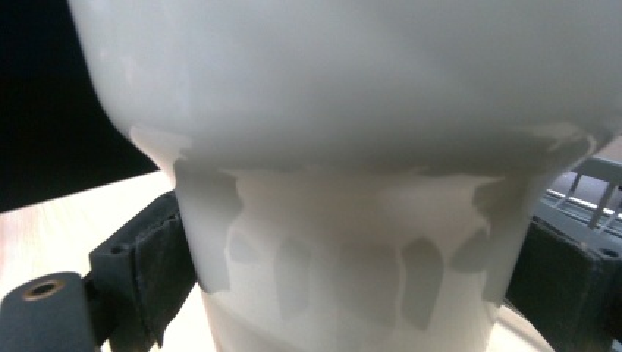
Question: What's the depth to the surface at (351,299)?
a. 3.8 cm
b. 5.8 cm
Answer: b. 5.8 cm

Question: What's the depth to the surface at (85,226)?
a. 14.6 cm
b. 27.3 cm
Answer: b. 27.3 cm

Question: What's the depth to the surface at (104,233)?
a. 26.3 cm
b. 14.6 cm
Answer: a. 26.3 cm

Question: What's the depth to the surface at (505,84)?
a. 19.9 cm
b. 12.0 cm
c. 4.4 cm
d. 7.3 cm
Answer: c. 4.4 cm

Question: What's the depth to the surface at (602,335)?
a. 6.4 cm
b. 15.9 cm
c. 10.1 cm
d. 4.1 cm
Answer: a. 6.4 cm

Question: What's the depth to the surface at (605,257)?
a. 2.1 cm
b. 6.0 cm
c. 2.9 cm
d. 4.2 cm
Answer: b. 6.0 cm

